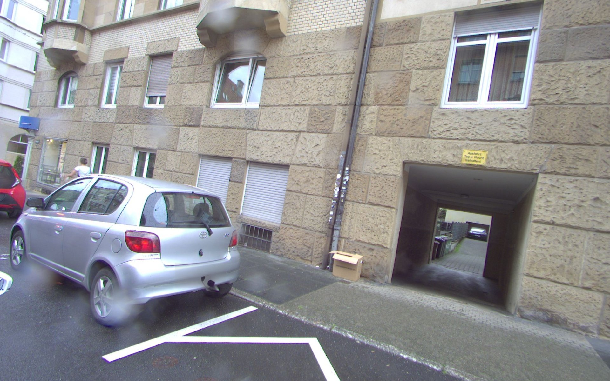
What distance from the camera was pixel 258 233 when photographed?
818 cm

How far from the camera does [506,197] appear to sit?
365 inches

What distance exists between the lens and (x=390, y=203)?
6.24 m

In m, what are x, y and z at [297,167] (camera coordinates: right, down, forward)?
(-0.20, -0.72, 7.42)

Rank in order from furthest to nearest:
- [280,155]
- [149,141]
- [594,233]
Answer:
[149,141] → [280,155] → [594,233]

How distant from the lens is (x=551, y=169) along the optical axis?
5.00 m

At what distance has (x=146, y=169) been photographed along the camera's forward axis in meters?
10.8

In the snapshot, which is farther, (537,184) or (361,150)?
(361,150)

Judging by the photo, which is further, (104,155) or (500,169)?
(104,155)

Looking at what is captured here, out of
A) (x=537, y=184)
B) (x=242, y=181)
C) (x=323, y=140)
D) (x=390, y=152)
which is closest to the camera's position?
(x=537, y=184)

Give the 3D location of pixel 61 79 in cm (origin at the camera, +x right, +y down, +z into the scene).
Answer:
(-1142, -535, 1464)

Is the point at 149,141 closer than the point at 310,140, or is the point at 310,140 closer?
the point at 310,140

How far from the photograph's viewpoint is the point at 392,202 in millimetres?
6209

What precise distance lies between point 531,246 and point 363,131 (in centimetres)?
360

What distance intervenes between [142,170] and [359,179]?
8695mm

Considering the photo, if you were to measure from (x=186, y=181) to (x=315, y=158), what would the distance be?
440cm

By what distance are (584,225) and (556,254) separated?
0.57m

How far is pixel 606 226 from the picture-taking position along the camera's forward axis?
4.60 metres

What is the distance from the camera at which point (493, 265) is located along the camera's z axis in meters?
13.2

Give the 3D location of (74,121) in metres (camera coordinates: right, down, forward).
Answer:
(-9.86, -3.17, 13.35)

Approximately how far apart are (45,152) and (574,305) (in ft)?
64.5

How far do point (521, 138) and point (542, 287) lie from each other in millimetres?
2329

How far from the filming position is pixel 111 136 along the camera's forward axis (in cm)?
1173
